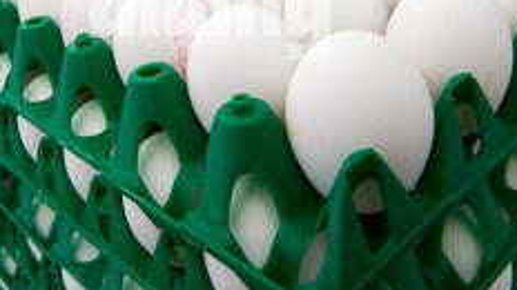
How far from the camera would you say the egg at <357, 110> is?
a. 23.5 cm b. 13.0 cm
a
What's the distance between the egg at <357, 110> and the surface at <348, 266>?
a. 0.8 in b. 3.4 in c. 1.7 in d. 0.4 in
c
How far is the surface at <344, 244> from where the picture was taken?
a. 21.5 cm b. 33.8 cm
a
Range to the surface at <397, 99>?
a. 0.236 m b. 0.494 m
a
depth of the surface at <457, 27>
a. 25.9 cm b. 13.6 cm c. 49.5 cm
a
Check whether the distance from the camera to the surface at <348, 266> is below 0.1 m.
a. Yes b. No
b
